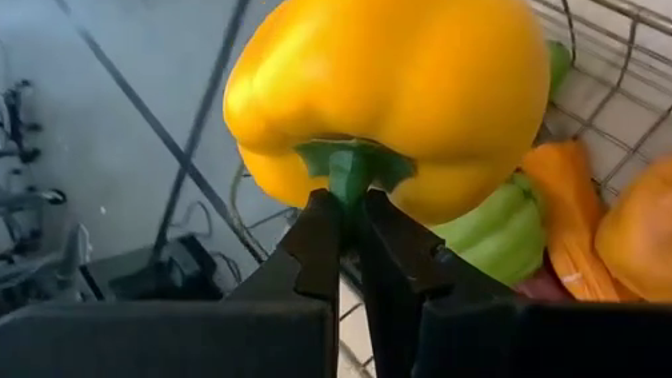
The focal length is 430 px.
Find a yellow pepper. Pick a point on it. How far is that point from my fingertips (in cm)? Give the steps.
Where the fingertips would meet: at (351, 218), depth ~ 11.0 cm
Yellow pepper: at (392, 62), depth ~ 8.2 cm
Forward = object depth - fingertip depth = 8.2 - 11.0 = -2.8 cm
Right of the fingertips ~ 0.5 cm
Down from the fingertips ~ -3.4 cm
Distance = sqrt(forward**2 + right**2 + down**2) = sqrt((-2.8)**2 + 0.5**2 + (-3.4)**2) = 4.4 cm
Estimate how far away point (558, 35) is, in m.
0.265
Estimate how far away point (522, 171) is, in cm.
25.3
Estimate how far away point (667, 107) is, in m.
0.234
